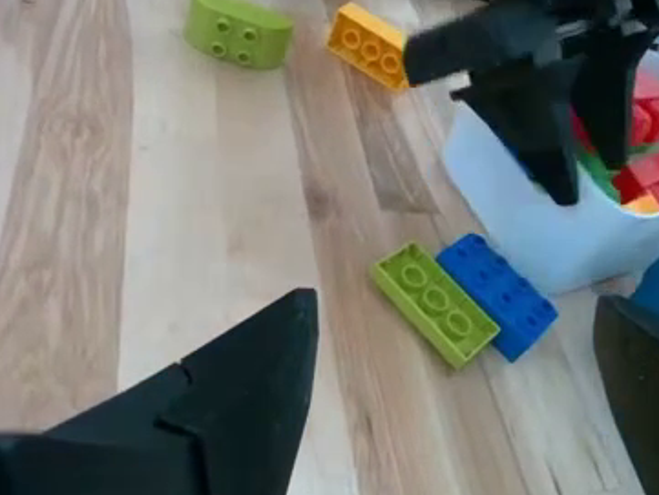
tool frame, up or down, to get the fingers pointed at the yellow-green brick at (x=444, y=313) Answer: down
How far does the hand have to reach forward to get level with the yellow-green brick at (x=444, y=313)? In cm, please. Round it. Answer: 16 centimeters
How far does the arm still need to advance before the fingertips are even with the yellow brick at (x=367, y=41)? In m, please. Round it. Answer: 0.33 meters
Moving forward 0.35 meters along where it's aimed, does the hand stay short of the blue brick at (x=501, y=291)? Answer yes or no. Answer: no
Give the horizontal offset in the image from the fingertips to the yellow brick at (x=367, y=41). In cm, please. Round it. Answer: left 4 centimeters
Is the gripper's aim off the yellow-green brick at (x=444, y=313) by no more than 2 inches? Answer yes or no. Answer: no
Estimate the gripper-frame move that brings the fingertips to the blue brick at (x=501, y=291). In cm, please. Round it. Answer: right 4 centimeters, then down 9 centimeters, then forward 17 centimeters
